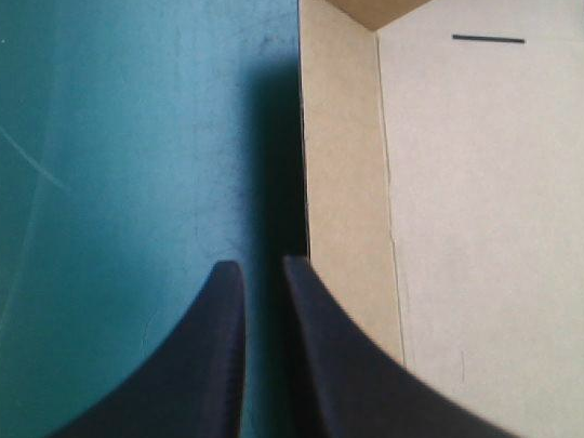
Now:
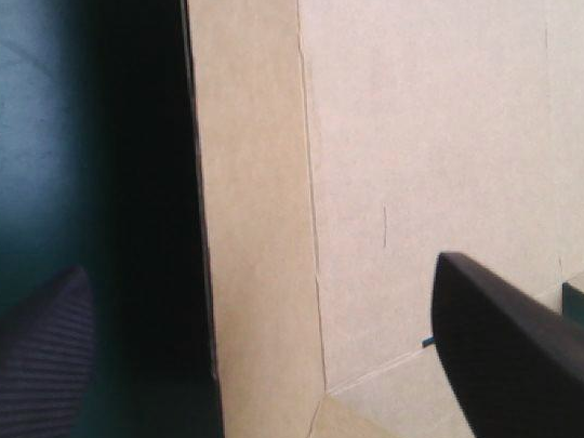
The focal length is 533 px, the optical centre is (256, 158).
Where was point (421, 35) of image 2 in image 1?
[489, 226]
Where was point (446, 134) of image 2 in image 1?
[516, 299]
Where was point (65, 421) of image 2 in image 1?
on the gripper
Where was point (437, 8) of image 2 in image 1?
[503, 206]
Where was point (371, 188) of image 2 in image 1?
[450, 336]
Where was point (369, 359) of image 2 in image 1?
out of view
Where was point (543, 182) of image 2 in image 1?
out of view
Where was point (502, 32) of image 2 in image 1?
[567, 222]
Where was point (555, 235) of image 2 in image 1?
out of view
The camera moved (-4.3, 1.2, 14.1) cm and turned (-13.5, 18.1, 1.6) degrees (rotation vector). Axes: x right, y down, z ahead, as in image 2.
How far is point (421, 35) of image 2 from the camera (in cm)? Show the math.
Same point in image 1: (489, 226)
Lens distortion: small
With the camera's turn undone = (489, 226) rotated by (13.5, -18.1, -1.6) degrees = (307, 95)
Parallax in x = 307 - 421 = -114 px
Pixels from centre = 307 - 256 = 51 px
Depth = (focal length * move right - pixels from centre * move ahead) / parallax = (533 * (-4.3) - 51 * 14.1) / (-114) = (-2291.9 - 719.1) / (-114) = -3011 / (-114) = 26.4 cm
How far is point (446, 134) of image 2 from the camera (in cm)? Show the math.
Same point in image 1: (516, 299)
Lens distortion: small
With the camera's turn undone = (516, 299) rotated by (13.5, -18.1, -1.6) degrees = (327, 158)
Parallax in x = 327 - 446 = -119 px
Pixels from centre = 327 - 256 = 71 px
Depth = (focal length * move right - pixels from centre * move ahead) / parallax = (533 * (-4.3) - 71 * 14.1) / (-119) = (-2291.9 - 1001.1) / (-119) = -3293 / (-119) = 27.7 cm
